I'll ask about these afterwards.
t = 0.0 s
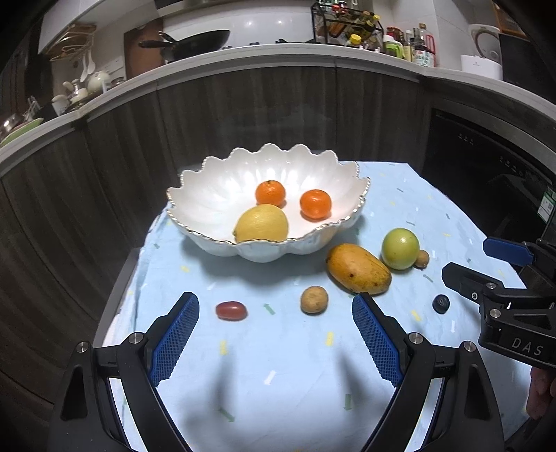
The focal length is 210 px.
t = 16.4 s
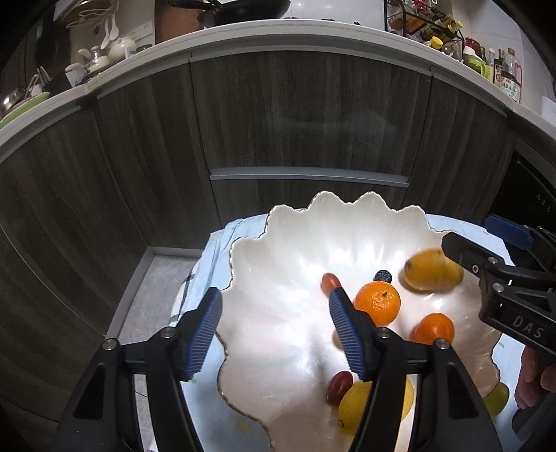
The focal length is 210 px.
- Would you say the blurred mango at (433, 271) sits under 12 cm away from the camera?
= No.
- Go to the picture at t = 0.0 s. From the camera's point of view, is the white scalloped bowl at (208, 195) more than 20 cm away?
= Yes.
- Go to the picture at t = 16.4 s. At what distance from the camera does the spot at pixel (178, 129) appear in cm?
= 47.1
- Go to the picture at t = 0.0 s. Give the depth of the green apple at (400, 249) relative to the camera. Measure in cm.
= 20.5
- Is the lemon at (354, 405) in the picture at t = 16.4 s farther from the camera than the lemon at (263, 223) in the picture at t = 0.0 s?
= No.
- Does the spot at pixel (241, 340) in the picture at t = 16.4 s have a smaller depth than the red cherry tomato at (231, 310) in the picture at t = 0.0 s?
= Yes.
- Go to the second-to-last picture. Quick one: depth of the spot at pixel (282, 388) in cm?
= 14.1
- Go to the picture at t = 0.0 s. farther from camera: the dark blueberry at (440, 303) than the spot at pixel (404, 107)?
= No.
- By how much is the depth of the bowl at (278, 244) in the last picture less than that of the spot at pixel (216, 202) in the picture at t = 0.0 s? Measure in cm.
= 12.8
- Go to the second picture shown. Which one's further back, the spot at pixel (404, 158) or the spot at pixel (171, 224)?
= spot at pixel (171, 224)
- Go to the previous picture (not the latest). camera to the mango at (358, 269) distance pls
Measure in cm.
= 19.8
